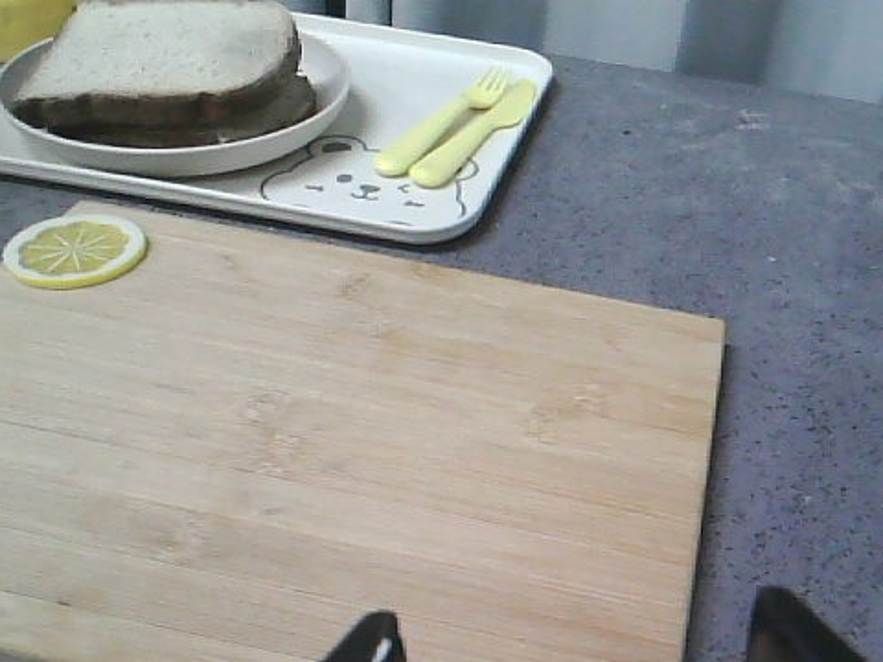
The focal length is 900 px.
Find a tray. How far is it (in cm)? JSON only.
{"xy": [324, 184], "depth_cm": 51.6}
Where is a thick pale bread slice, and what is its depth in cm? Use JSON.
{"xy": [127, 63], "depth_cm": 49.7}
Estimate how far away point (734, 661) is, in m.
0.308
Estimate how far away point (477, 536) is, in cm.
31.8
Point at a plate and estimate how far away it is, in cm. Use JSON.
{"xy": [328, 74], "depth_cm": 59.1}
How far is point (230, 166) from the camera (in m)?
0.502
